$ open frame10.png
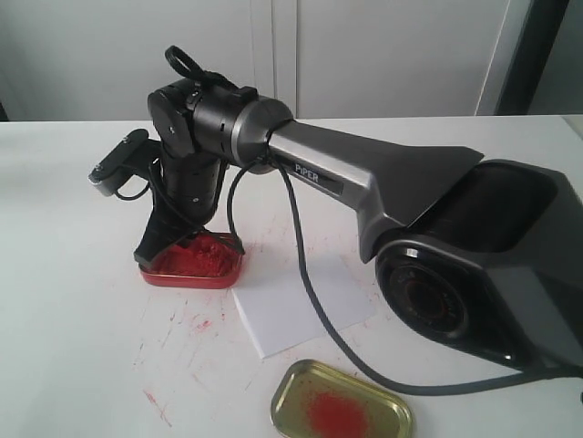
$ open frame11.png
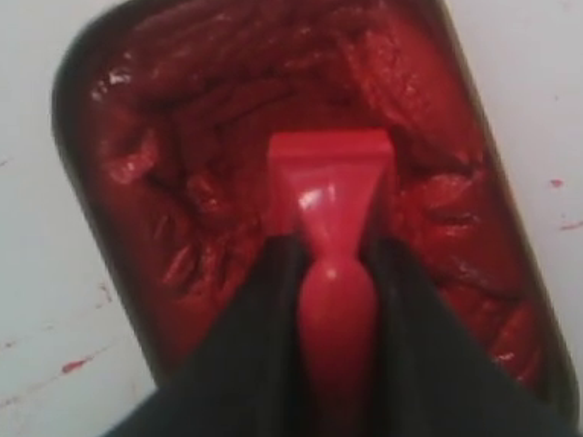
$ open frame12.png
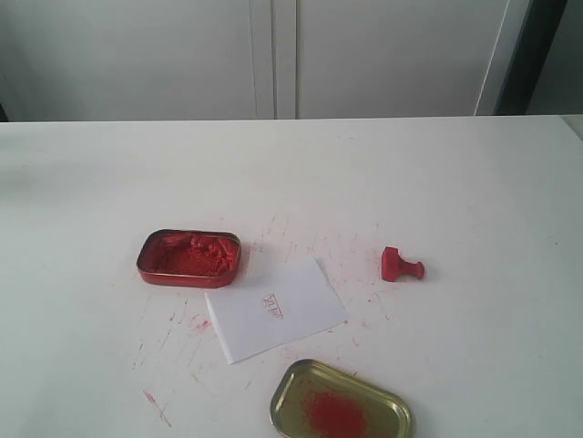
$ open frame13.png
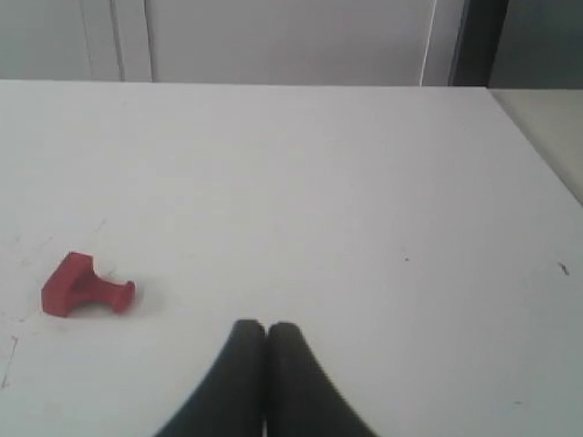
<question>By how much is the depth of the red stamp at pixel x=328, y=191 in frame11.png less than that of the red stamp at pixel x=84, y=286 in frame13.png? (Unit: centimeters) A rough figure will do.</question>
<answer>27 centimeters.</answer>
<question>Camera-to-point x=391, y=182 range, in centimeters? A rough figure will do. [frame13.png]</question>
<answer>Around 52 centimeters.</answer>
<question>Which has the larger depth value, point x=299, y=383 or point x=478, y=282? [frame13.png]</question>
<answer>Point x=478, y=282.</answer>
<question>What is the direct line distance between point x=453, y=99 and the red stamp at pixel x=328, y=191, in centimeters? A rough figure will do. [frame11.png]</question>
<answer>Around 6 centimeters.</answer>
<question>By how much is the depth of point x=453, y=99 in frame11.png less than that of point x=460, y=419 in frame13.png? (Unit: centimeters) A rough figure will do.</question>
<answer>17 centimeters.</answer>
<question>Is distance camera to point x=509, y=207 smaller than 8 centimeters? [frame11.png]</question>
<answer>No.</answer>
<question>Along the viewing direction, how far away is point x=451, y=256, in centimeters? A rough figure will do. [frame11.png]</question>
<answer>Around 17 centimeters.</answer>
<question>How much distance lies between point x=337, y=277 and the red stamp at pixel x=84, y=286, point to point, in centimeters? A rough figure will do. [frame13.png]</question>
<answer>Around 17 centimeters.</answer>
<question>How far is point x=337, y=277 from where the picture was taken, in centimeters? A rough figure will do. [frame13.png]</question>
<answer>Around 41 centimeters.</answer>
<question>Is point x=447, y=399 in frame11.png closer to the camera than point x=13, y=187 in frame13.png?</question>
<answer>Yes.</answer>
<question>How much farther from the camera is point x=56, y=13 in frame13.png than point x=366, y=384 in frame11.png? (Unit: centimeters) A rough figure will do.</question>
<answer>78 centimeters.</answer>
